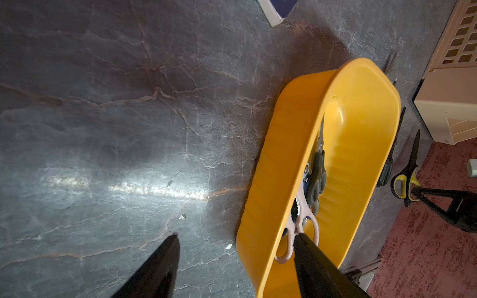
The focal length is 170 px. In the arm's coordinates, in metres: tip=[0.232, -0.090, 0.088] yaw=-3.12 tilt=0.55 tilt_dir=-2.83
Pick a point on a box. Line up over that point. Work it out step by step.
Box: pixel (279, 167)
Where the gripper would land: (195, 180)
Offset right in the picture: about 0.065 m
Offset up in the picture: about 0.015 m
Picture right, in the arm's axes = (cos(yaw), sin(yaw)) = (cos(-3.12), sin(-3.12)) = (-1.000, -0.022)
Picture up, in the arm's axes = (-sin(yaw), cos(yaw)) = (0.022, -1.000)
Move = offset right * picture right + offset up * picture up = 0.065 * (-1.000, -0.022) + 0.015 * (0.022, -1.000) = (-0.065, -0.016) m
Target = tip + move = (0.232, -0.090) + (-0.065, -0.016) = (0.167, -0.106) m
Length of the move = sqrt((-0.065)^2 + (-0.016)^2) = 0.067 m
Lined up to begin with (within 0.02 m)? 0.067 >= 0.02, so no
